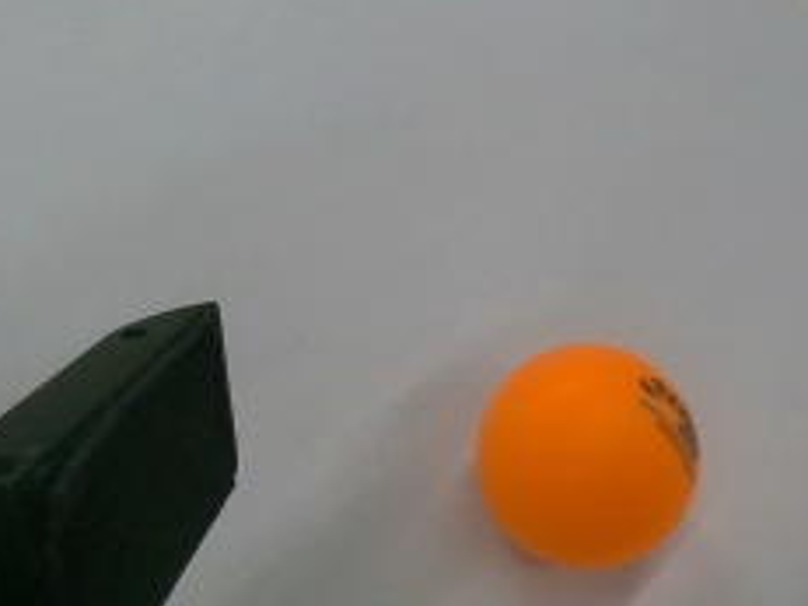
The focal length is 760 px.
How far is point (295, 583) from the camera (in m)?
0.14
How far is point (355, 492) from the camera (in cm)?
14.9
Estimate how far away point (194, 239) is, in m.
0.17
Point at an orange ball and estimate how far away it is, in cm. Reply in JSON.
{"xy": [585, 446], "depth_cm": 12.5}
